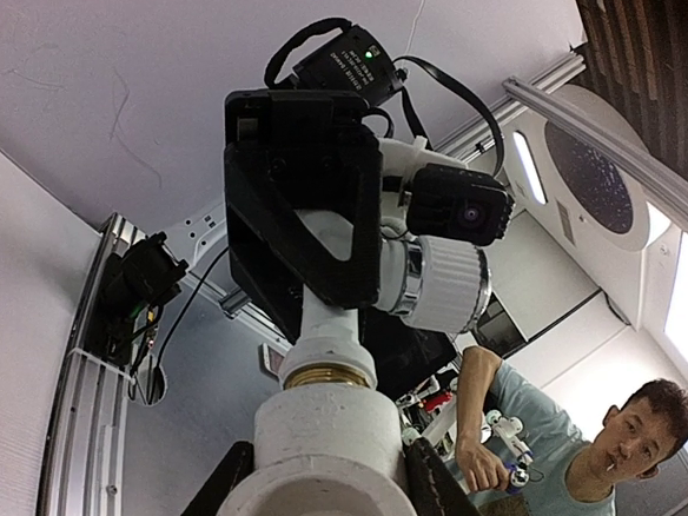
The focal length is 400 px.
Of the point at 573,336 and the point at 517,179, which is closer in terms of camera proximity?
the point at 573,336

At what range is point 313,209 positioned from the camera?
0.529 ft

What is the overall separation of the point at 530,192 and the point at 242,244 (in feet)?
15.378

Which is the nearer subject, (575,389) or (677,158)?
(677,158)

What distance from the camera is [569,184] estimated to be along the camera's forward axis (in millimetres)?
3050

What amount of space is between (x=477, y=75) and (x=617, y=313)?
13.854 ft

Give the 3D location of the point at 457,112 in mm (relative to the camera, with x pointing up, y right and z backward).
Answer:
(257, 203, -662)

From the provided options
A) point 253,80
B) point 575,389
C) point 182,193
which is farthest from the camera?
point 575,389

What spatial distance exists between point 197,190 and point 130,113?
17.4 cm

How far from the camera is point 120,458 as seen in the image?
15.59 inches

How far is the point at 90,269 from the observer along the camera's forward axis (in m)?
0.542

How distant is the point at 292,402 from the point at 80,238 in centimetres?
62.5

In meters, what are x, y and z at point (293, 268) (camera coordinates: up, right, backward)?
(-0.003, -0.016, -0.132)

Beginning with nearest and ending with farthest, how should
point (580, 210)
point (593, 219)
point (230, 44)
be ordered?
point (230, 44), point (593, 219), point (580, 210)

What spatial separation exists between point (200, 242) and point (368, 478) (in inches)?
18.51

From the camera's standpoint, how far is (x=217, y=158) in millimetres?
615

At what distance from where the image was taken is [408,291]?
0.464 feet

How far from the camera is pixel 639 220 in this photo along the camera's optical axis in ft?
7.315

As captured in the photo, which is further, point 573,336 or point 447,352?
point 573,336

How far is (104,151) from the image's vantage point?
0.548m

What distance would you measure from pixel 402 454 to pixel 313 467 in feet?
0.097

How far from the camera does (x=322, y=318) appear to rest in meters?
0.123

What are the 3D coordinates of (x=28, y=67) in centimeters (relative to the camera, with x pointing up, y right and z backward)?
(28.4, -47.2, -42.4)
